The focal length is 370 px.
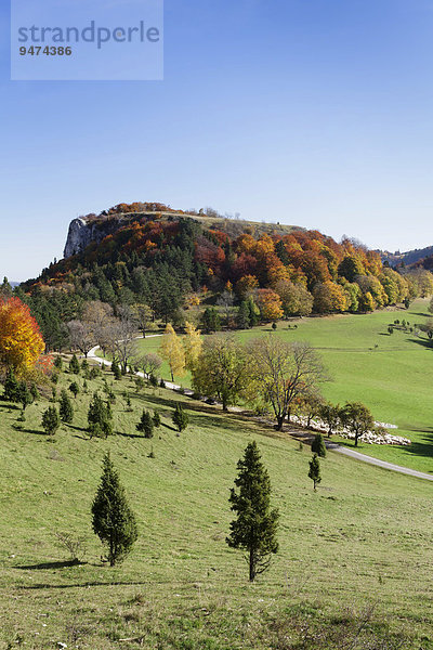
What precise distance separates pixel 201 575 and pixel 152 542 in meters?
4.86

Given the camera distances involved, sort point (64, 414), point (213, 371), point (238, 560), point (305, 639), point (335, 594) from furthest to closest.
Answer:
point (213, 371) → point (64, 414) → point (238, 560) → point (335, 594) → point (305, 639)

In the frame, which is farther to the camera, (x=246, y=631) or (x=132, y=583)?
(x=132, y=583)

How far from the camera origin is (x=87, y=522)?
844 inches

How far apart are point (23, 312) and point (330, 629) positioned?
41195 millimetres

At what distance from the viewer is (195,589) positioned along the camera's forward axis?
572 inches

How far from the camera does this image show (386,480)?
39031mm

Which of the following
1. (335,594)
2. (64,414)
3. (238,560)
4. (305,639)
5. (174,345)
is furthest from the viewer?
(174,345)

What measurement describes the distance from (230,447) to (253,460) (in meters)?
26.1

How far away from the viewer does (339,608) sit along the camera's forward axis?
41.6ft

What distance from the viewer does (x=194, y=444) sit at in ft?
134

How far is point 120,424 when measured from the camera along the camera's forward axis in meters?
40.6

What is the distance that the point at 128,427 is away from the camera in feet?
133

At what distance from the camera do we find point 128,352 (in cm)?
7612

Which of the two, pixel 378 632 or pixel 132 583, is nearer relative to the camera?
pixel 378 632

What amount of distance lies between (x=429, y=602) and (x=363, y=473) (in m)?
28.7

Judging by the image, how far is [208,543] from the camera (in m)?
21.1

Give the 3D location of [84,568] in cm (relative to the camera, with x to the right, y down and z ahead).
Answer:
(-582, 1075, 1656)

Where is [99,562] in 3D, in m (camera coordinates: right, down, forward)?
(-5.47, 11.07, 17.45)

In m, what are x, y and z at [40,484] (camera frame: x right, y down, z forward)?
(-11.80, 10.71, 25.12)

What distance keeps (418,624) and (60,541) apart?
53.3 ft

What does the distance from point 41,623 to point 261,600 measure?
735cm

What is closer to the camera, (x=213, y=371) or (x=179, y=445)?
(x=179, y=445)
